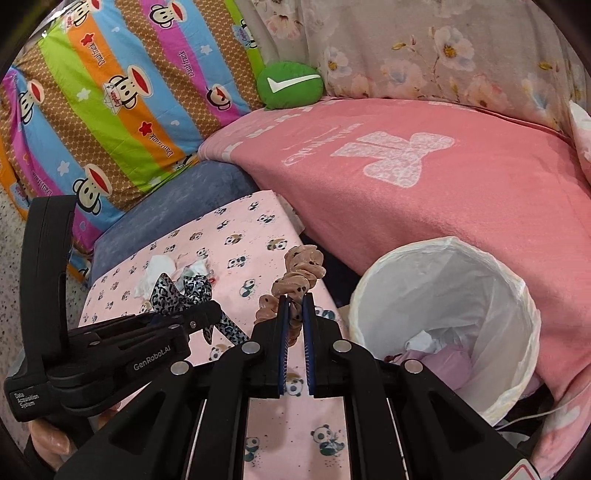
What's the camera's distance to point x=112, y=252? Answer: 23.5 inches
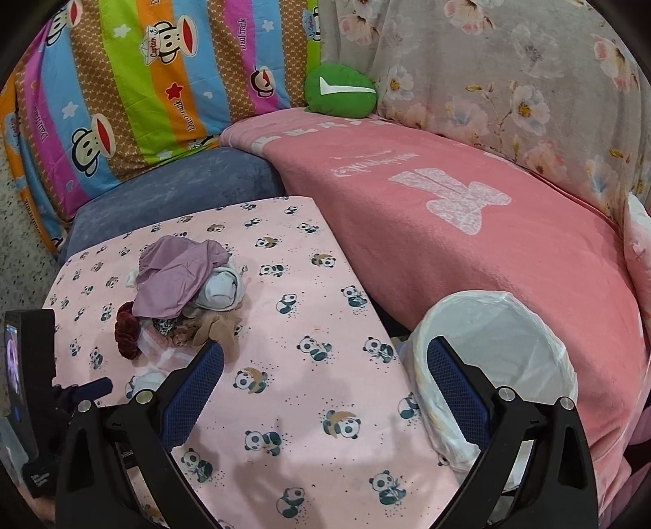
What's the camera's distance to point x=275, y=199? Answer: 20.0 inches
